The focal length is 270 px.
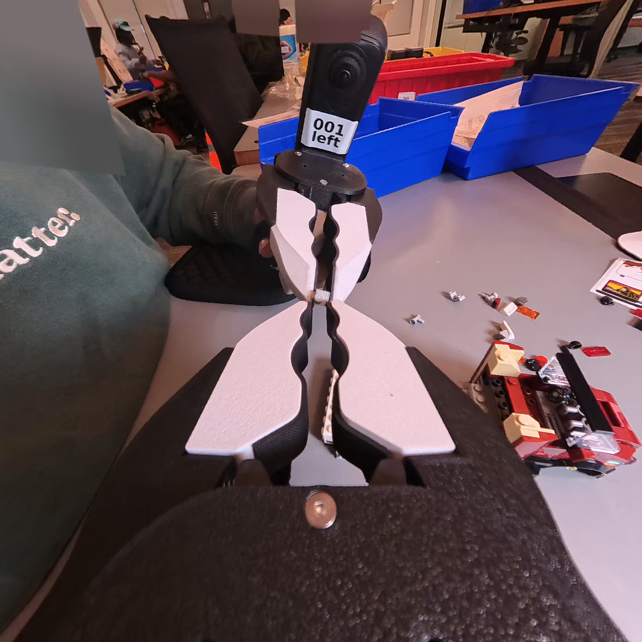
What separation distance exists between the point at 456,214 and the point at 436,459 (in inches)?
17.27

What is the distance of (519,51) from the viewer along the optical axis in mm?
4332

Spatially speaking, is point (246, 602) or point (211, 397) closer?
point (246, 602)

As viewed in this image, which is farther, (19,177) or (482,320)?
(482,320)

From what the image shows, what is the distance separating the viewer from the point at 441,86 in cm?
63.7

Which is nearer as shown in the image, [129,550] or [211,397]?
[129,550]

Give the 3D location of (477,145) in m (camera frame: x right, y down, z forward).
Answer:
(0.254, -0.284, 0.435)

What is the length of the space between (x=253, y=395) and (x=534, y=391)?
19.7 centimetres

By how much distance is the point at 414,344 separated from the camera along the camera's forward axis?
252 millimetres

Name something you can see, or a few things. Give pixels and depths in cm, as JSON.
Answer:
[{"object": "grey table", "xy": [486, 243], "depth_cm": 35.1}, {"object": "half-built dark-red Lego truck", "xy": [555, 410], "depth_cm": 16.4}]

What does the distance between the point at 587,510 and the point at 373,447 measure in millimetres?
190

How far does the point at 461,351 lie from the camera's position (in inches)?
9.54

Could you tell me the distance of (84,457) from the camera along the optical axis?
18.1 cm

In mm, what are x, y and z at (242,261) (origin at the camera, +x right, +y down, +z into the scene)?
(-99, -75, 342)

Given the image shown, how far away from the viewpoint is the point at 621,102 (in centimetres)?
45.1

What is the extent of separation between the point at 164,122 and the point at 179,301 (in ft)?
15.361

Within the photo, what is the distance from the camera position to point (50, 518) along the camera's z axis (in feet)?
0.526

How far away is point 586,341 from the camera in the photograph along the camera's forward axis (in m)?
0.238
